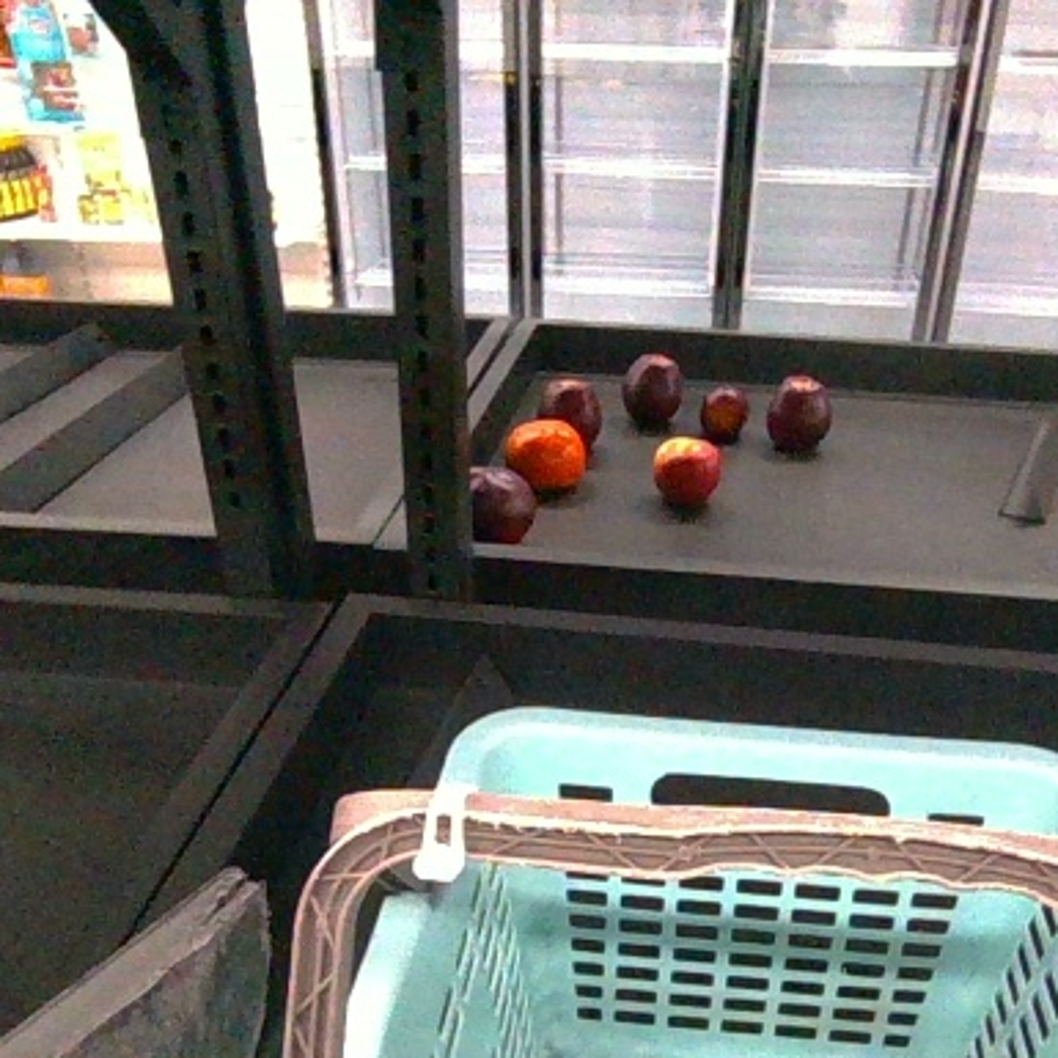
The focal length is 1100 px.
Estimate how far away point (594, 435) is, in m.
1.34
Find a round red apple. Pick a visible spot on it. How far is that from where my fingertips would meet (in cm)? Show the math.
Where the fingertips would meet: pixel (705, 902), depth ≈ 10.2 cm
Round red apple: pixel (685, 465), depth ≈ 119.3 cm
Ahead = object depth − fingertip depth = 119.3 − 10.2 = 109.1 cm
Right of the fingertips ≈ 7.4 cm
Down from the fingertips ≈ -24.5 cm
Straight-line distance = √(ahead² + right² + down²) = √(109.1² + 7.4² + (-24.5)²) = 112.1 cm
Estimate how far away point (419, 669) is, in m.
0.86
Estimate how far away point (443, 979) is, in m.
0.41
